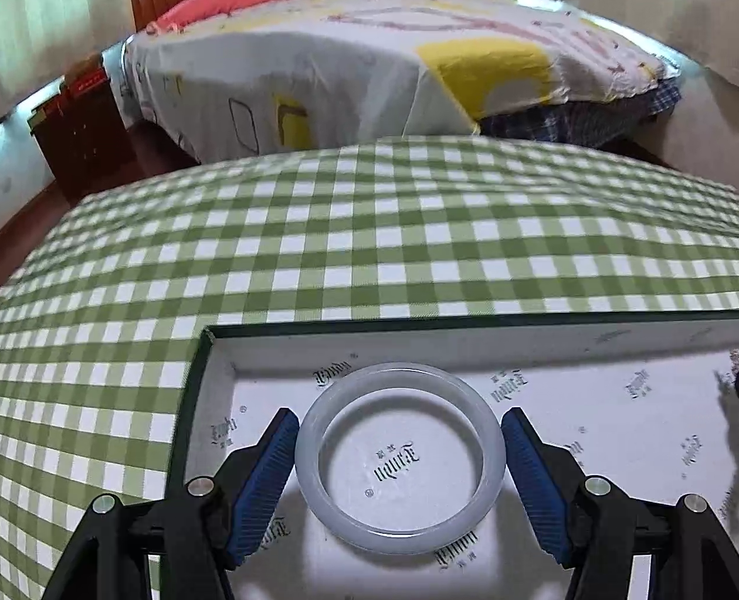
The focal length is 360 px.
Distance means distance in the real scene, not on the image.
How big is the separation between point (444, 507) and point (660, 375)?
13.2cm

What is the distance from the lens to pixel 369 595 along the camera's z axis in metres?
0.099

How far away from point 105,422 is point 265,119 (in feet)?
1.644

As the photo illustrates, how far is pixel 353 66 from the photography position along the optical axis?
1.062ft

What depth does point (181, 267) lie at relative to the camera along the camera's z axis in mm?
207

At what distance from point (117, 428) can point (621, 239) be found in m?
0.317

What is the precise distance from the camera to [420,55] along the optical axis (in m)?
0.274

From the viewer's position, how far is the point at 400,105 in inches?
12.07

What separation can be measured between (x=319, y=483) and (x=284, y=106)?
1.601 ft

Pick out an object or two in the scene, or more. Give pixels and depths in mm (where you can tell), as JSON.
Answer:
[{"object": "shallow green box", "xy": [460, 321], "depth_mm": 133}, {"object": "milky white bangle", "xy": [309, 450]}]

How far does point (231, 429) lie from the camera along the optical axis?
0.143 meters

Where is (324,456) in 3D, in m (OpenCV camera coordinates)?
(-0.019, 0.062, 0.134)

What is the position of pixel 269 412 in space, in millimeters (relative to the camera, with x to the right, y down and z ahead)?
(-44, 48, 147)

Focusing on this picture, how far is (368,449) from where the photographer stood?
5.30 inches

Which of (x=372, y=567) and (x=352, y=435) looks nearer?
(x=372, y=567)

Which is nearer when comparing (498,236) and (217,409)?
(217,409)

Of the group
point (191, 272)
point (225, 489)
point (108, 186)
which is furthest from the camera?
point (108, 186)

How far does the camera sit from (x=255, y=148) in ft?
1.936
